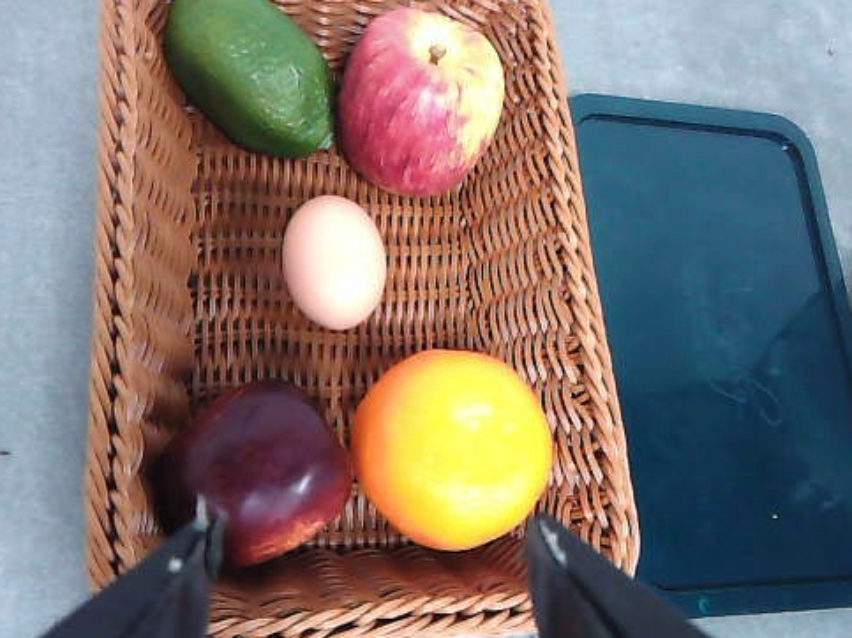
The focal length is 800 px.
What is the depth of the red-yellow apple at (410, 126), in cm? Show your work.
Actual size ≈ 7.6 cm
Edge pixels: (390, 189), (447, 17)
Size in the image = √((447 − 390)² + (189 − 17)²) = 181 px
Distance from the camera = focal length × actual size ÷ size in the image = 800 × 7.6 ÷ 181 = 33.6 cm
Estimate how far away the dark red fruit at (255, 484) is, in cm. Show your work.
Actual size ≈ 5.7 cm
Edge pixels: (200, 415), (301, 542)
Size in the image = √((301 − 200)² + (542 − 415)²) = 162 px
Distance from the camera = focal length × actual size ÷ size in the image = 800 × 5.7 ÷ 162 = 28.1 cm
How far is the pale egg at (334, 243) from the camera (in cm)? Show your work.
Actual size ≈ 5.6 cm
Edge pixels: (334, 196), (334, 328)
Size in the image = 328 − 196 = 132 px
Distance from the camera = focal length × actual size ÷ size in the image = 800 × 5.6 ÷ 132 = 33.9 cm
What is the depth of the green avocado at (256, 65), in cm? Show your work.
Actual size ≈ 5.3 cm
Edge pixels: (209, 115), (295, 25)
Size in the image = √((295 − 209)² + (115 − 25)²) = 124 px
Distance from the camera = focal length × actual size ÷ size in the image = 800 × 5.3 ÷ 124 = 34.2 cm
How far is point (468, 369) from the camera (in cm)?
30.4
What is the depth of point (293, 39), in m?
0.334
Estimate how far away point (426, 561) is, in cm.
32.0
